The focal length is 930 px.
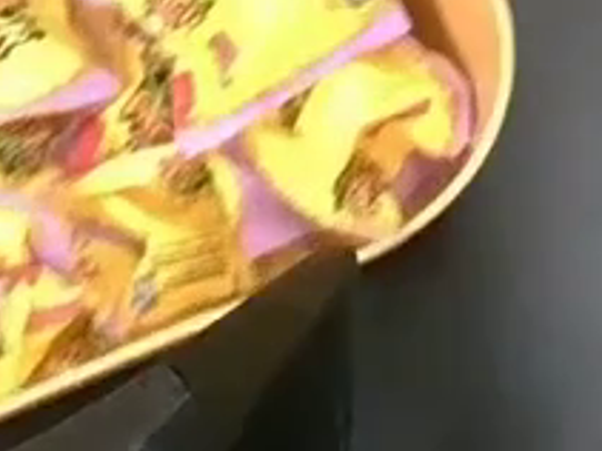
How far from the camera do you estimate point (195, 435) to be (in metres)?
0.066

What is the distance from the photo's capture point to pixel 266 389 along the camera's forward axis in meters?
0.074

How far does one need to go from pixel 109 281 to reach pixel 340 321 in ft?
0.701

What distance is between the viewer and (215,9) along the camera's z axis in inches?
10.97

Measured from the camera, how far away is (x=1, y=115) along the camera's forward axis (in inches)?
13.14

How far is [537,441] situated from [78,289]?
160 millimetres

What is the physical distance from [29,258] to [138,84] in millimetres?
66

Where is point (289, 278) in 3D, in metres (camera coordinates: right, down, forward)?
(-0.001, 0.005, 0.098)

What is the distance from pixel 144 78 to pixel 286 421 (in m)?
0.250

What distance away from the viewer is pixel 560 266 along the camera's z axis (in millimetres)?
323

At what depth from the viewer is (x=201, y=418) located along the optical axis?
6.9 centimetres

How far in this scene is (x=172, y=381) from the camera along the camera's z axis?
2.94 inches

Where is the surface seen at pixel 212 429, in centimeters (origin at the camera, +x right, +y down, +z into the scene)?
(-0.6, 1.4, 6.7)

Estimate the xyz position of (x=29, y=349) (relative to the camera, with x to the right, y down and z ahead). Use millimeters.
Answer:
(-82, 37, 304)

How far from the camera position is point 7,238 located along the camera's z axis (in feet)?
1.021

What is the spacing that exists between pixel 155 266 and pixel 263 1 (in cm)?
8.9

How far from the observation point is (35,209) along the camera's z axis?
1.036 feet
